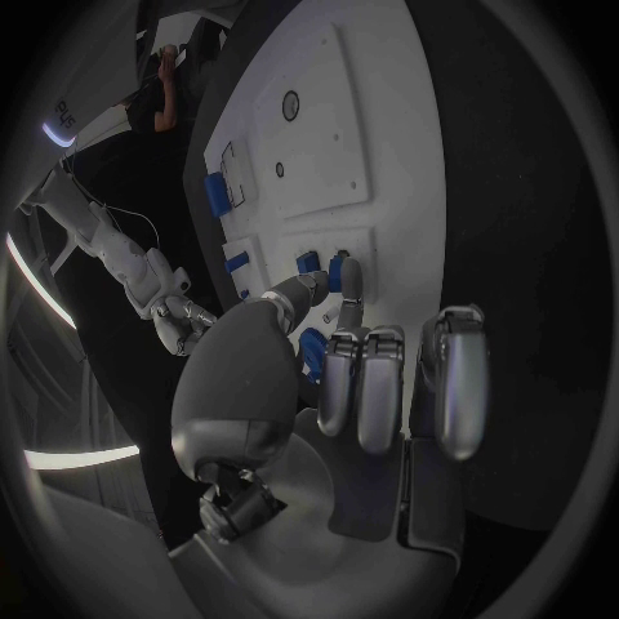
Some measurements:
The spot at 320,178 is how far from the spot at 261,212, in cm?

12.0 cm

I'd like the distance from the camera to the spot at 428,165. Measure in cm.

7.6 cm

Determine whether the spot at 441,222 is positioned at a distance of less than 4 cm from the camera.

nope

